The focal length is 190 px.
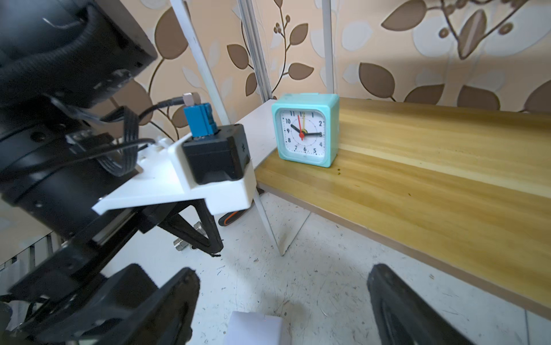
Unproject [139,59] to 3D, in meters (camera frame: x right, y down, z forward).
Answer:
(-0.095, -0.069, 0.130)

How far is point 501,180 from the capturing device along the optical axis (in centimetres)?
15.0

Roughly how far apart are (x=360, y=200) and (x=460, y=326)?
7.80 inches

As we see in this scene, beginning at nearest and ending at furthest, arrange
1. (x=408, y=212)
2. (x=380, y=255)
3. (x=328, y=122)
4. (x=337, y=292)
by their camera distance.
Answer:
(x=408, y=212) → (x=328, y=122) → (x=337, y=292) → (x=380, y=255)

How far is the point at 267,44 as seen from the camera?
26.80 inches

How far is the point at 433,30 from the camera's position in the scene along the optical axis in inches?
15.76

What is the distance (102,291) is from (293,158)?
17.3cm

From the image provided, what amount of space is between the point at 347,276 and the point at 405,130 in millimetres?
196

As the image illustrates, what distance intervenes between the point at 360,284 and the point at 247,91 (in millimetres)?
694

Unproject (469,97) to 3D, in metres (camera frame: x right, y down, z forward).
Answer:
(0.418, -0.146, 0.423)

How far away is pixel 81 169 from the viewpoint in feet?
0.40

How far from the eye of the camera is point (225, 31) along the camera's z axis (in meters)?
0.63

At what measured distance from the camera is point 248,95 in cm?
76.6

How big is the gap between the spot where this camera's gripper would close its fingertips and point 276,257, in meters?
0.23

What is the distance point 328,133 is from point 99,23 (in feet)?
0.55

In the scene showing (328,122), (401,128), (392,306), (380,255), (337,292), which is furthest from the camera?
(380,255)

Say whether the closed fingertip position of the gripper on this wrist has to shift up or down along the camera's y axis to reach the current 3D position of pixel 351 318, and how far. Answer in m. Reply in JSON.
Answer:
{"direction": "down", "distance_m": 0.122}

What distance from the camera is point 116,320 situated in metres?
0.11

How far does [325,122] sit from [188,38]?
12.1cm

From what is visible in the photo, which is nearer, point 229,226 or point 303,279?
point 303,279

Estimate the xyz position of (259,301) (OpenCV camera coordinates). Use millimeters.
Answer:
(-29, 174, 272)

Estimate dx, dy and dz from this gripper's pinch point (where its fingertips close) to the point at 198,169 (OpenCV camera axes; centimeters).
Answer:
(-5.3, -5.0, 2.7)

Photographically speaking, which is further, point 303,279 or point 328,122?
point 303,279

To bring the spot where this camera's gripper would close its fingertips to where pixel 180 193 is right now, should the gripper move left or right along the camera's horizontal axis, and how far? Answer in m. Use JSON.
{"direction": "left", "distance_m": 0.063}

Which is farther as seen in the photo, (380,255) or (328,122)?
(380,255)

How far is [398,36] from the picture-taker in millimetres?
442

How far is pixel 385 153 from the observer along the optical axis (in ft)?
0.65
